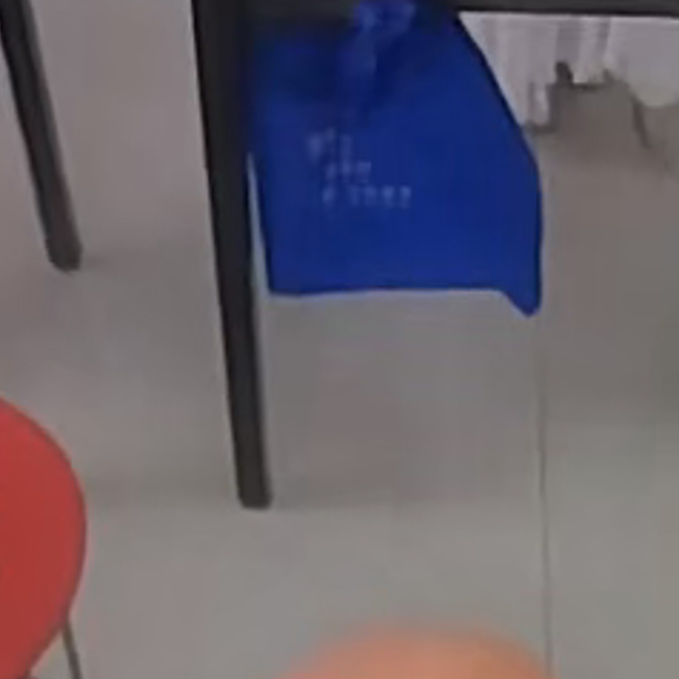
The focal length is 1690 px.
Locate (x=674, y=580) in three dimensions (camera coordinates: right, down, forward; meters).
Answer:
(0.434, 0.312, 2.182)

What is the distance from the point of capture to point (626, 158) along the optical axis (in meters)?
2.115

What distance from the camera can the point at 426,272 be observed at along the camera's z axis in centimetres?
142.6

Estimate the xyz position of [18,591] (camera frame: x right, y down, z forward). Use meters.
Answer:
(-0.208, 0.164, 1.103)

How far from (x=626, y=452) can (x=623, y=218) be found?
305 mm

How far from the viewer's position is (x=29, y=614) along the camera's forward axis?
1.094m

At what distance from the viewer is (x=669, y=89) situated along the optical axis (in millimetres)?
1992

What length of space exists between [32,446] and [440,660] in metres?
0.690

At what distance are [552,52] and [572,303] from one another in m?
0.346

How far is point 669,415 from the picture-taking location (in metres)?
2.159

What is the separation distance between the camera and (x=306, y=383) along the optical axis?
203.7 centimetres

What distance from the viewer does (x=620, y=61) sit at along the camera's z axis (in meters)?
1.962

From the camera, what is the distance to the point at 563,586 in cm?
222.4

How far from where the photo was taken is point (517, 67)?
80.06 inches

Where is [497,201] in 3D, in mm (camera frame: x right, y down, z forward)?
(129, -113, 1369)
